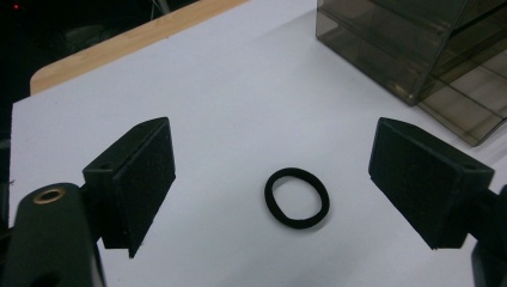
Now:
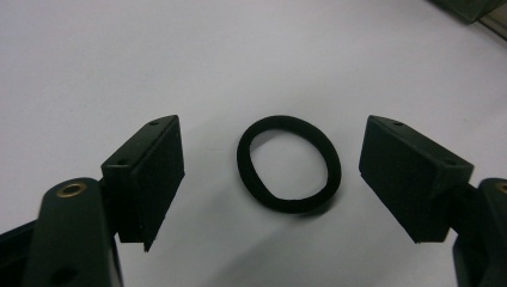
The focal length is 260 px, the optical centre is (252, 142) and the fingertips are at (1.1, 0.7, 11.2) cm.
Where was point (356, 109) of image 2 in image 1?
[341, 162]
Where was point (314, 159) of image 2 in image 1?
[313, 195]
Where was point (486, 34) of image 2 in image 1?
[423, 113]
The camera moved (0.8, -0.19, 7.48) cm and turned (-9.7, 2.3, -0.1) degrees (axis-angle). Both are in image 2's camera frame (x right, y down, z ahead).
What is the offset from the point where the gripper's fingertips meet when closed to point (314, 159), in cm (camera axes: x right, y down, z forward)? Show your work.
Match in image 1: (313, 195)
Lens distortion: small
With the camera's turn undone = (313, 195) rotated by (9.7, -2.3, 0.1) degrees = (301, 150)
Shift in x = 301 - 314 = -13 px
Pixels from centre = 301 - 252 = 49 px
Depth = (focal length × move right - pixels from centre × move ahead) / shift = (260 × 0.8 - 49 × 7.48) / (-13) = (208 - 366.52) / (-13) = -158.52 / (-13) = 12.2 cm
Right of the camera = (x - centre x) × depth / focal length = (314 - 252) × 12.2 / 260 = 2.9 cm
Down from the camera = (y - centre y) × depth / focal length = (159 - 142) × 12.2 / 260 = 0.8 cm
Offset = (right, down, depth) - fingertips = (2.9, 0.8, 12.2) - (1.1, 0.7, 11.2) = (1.8, 0.1, 1.0) cm
If I closed now, would that point be between the fingertips? maybe
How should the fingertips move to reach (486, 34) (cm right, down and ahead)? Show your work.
Match in image 1: (423, 113)
Lens distortion: small
With the camera's turn undone = (423, 113) rotated by (9.7, -2.3, 0.1) degrees = (414, 69)
Shift in x = 414 - 486 = -72 px
Pixels from centre = 414 - 252 = 162 px
Depth = (focal length × move right - pixels from centre × move ahead) / shift = (260 × 0.8 - 162 × 7.48) / (-72) = (208 - 1211.76) / (-72) = -1003.76 / (-72) = 13.9 cm
Right of the camera ≈ 12.6 cm
Down from the camera ≈ -5.9 cm
Offset = (right, down, depth) - fingertips = (12.6, -5.9, 13.9) - (1.1, 0.7, 11.2) = (11.5, -6.6, 2.7) cm
If I closed now, would that point be between the fingertips? no
